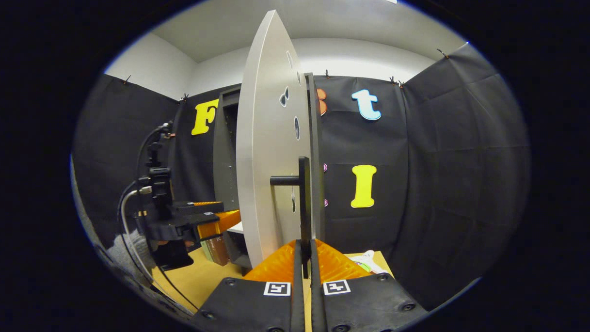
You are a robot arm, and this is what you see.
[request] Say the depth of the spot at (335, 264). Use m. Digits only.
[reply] 0.080
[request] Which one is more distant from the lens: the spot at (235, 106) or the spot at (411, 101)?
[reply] spot at (411, 101)
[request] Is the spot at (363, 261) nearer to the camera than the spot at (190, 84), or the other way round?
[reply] spot at (363, 261)
